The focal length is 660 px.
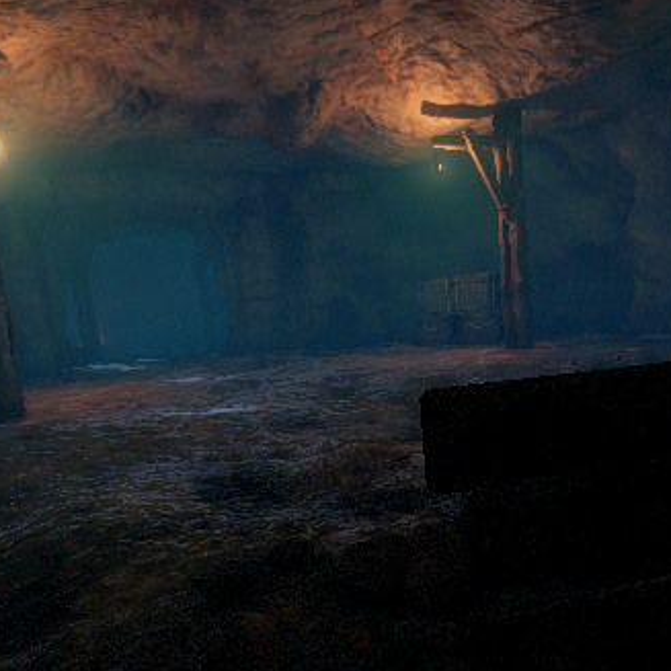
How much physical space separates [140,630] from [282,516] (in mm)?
1048

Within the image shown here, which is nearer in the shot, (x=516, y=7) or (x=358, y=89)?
(x=516, y=7)

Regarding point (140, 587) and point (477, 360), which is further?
point (477, 360)

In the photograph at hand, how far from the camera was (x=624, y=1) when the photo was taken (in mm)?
7804

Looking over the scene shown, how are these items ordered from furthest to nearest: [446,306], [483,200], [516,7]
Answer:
[483,200] > [446,306] > [516,7]

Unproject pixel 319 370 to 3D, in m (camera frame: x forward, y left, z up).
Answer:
(11.42, 0.22, -0.64)

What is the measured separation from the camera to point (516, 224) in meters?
12.9

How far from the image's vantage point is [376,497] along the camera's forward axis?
10.2ft

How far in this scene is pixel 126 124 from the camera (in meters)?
13.7

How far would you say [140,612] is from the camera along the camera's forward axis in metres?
2.08

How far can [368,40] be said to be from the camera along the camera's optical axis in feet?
37.0

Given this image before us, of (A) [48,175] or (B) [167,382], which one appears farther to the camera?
(A) [48,175]

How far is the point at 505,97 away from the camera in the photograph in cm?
1220

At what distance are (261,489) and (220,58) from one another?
962cm

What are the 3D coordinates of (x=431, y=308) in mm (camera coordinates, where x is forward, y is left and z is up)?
(16998, -2566, 643)

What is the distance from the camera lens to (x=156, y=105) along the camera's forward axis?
13588 millimetres

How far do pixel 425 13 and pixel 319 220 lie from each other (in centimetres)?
1072

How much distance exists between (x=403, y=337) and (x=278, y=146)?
272 inches

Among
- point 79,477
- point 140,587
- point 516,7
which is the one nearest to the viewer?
point 140,587

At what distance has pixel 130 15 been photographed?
404 inches

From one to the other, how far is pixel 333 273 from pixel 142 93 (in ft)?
28.7

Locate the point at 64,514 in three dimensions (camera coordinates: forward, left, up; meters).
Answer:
(3.40, 1.31, -0.90)

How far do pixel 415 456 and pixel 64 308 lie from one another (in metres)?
20.5
